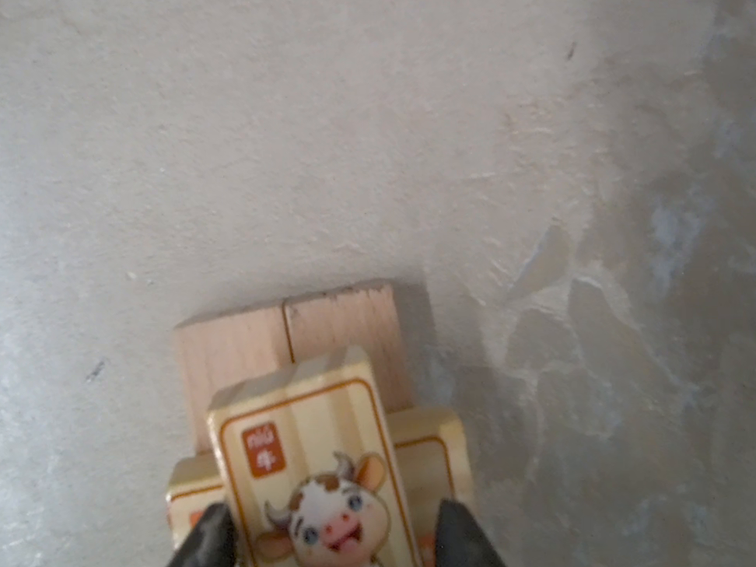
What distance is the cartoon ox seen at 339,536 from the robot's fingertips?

approximately 0.008 m

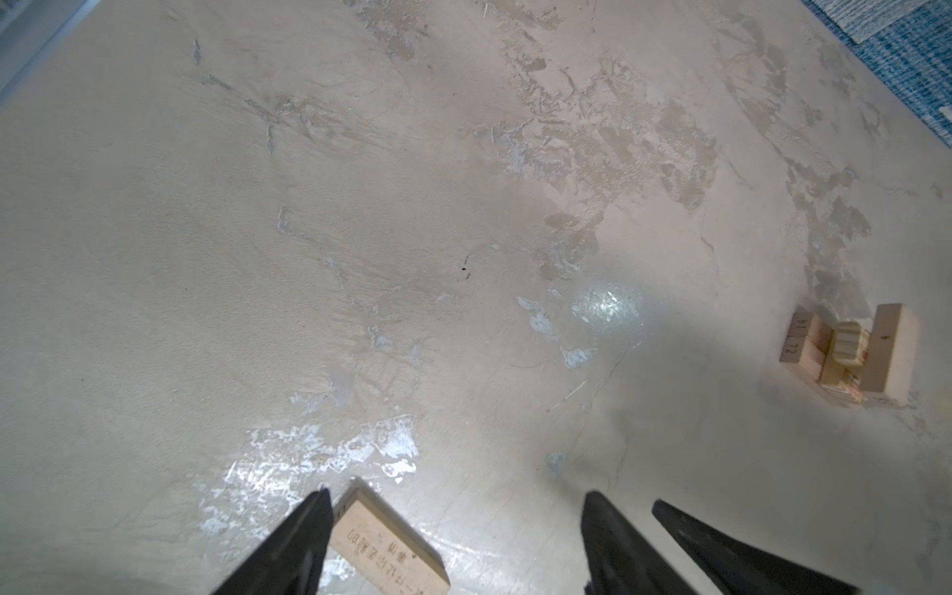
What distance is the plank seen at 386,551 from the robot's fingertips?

approximately 0.133 m

